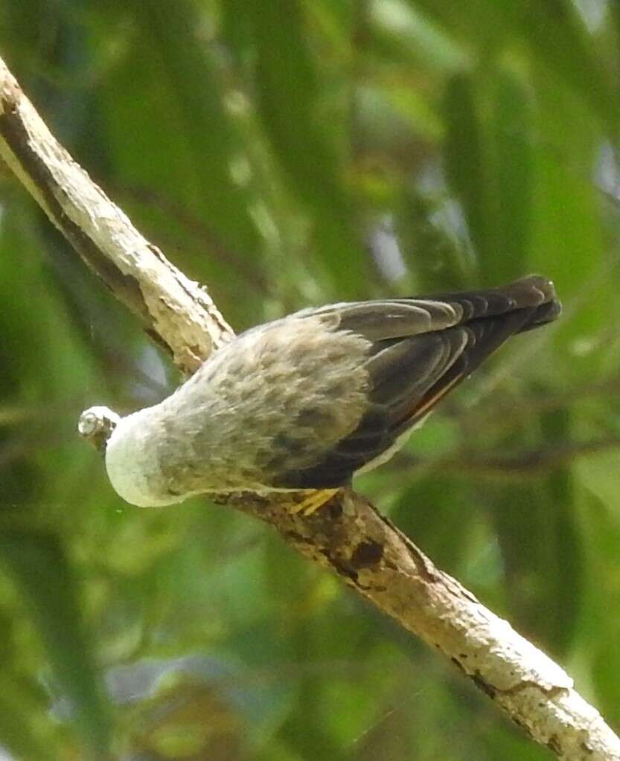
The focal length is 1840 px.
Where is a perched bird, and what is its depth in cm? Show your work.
Pixel: (312, 397)
Edge pixels: (109, 477), (555, 298)
Span in the image = sqrt((555 - 109)^2 + (477 - 298)^2) = 481 px
Real span: about 10.5 cm
Distance = focal length * real span / span in the image = 1840 * 10.5 / 481 = 40.2 cm
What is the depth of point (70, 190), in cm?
38.7
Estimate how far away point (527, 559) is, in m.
0.543
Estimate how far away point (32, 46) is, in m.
0.504
